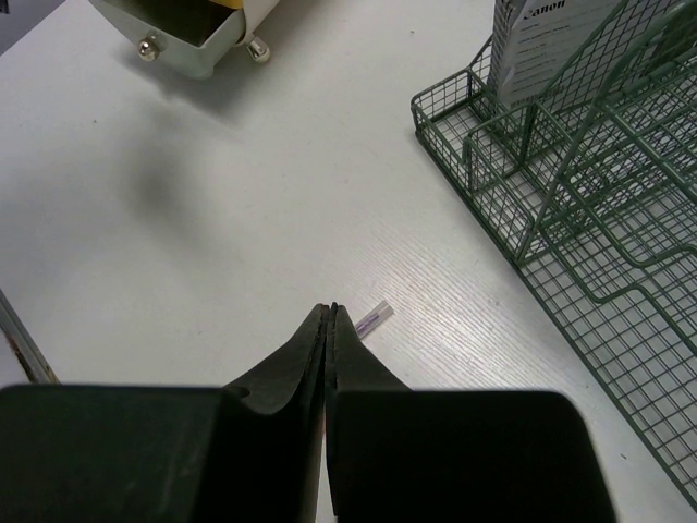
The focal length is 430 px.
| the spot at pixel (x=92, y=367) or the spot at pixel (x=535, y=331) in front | the spot at pixel (x=535, y=331) |
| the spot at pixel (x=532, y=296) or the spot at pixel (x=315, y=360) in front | the spot at pixel (x=315, y=360) |
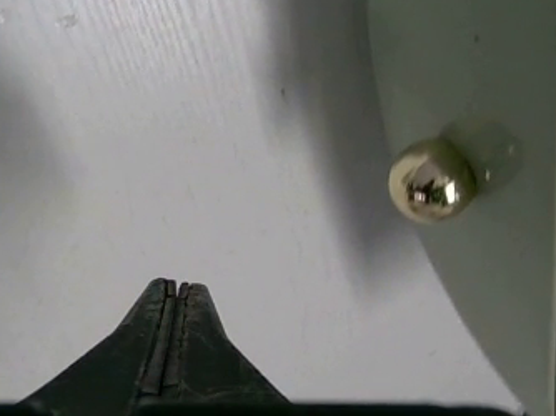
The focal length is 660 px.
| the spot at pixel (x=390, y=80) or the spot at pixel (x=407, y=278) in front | the spot at pixel (x=390, y=80) |
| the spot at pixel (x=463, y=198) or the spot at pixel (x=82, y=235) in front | the spot at pixel (x=463, y=198) |
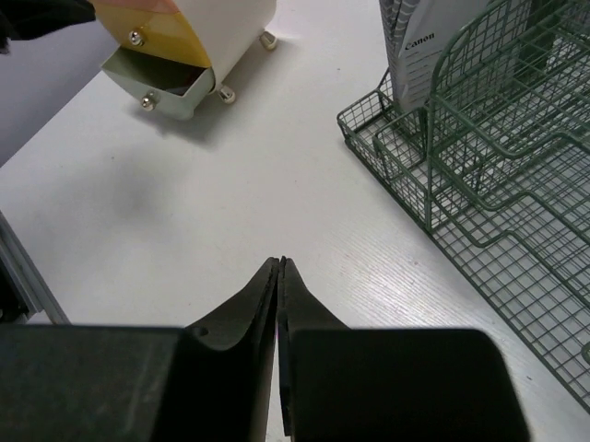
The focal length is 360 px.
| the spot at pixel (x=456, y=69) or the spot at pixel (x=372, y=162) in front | the spot at pixel (x=456, y=69) |
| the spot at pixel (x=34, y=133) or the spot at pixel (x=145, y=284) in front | the spot at pixel (x=145, y=284) |
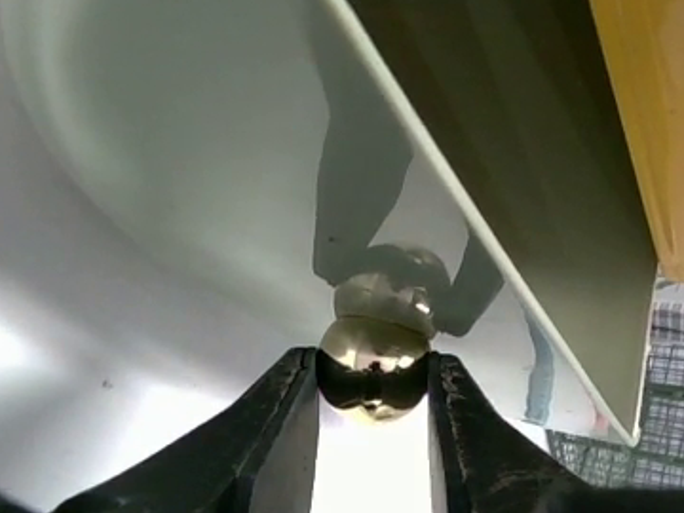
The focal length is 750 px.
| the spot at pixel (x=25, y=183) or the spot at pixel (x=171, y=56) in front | the spot at pixel (x=171, y=56) |
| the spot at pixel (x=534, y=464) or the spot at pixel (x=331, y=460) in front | the spot at pixel (x=534, y=464) |
